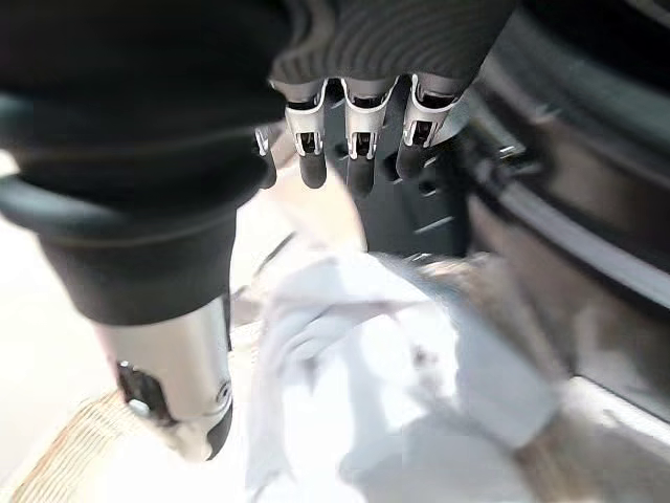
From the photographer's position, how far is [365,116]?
13.5 centimetres

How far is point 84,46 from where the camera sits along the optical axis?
0.038 meters

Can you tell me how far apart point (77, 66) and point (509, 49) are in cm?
19.9

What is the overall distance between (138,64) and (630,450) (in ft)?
0.794

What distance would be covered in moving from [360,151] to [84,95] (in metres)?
0.124

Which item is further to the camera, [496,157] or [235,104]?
[496,157]

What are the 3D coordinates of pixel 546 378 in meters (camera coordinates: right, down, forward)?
(0.130, 0.064, 0.189)

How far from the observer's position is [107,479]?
1.070ft

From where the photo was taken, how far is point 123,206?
0.180ft

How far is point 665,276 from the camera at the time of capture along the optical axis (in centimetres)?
14.6

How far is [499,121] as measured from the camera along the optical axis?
185 millimetres

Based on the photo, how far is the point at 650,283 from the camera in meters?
0.150

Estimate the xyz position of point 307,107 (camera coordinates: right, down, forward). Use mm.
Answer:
(-5, -60, 125)

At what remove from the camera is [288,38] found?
5.4 centimetres

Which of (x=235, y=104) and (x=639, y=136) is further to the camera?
(x=639, y=136)

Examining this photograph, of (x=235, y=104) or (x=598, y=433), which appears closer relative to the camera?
(x=235, y=104)
